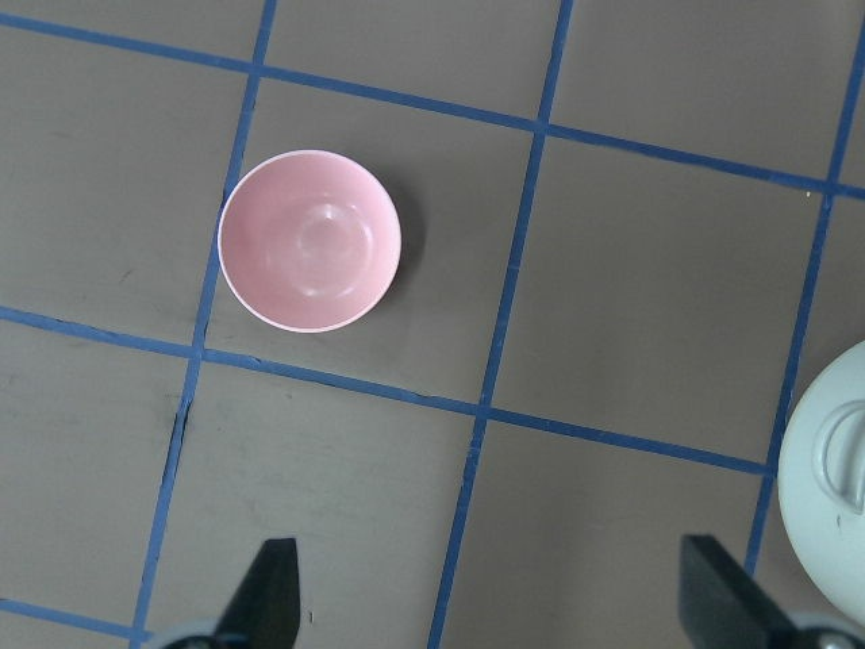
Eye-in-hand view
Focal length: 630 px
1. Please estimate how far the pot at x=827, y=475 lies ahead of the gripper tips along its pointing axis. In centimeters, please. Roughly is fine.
31 cm
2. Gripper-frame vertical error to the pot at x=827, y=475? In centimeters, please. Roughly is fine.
9 cm down
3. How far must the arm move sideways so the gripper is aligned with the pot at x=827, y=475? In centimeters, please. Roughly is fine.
29 cm to the right
